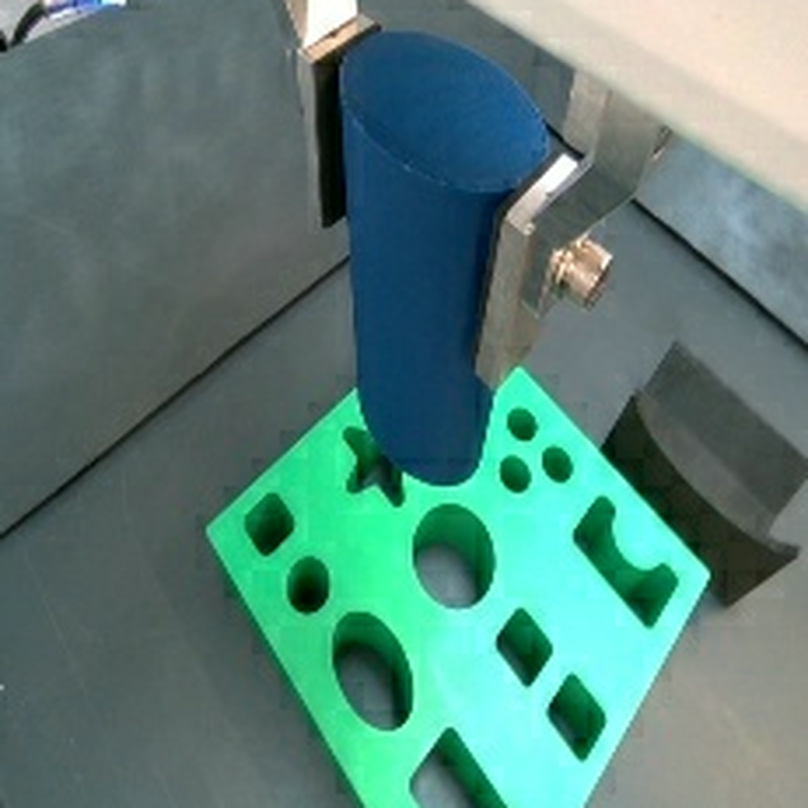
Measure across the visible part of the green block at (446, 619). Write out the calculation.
Real size ≈ 22.8 cm
Opposite edges: (323, 732), (613, 468)
Size in the image = √((613 − 323)² + (732 − 468)²) = 392 px
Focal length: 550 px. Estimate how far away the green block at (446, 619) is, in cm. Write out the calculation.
Depth = focal length × real size ÷ size in the image = 550 × 22.8 ÷ 392 = 32.0 cm
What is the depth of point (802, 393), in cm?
48.2
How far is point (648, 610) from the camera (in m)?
0.364
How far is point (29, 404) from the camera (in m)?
0.375
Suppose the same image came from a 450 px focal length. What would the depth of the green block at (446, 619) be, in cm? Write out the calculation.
Depth = focal length × real size ÷ size in the image = 450 × 22.8 ÷ 392 = 26.2 cm
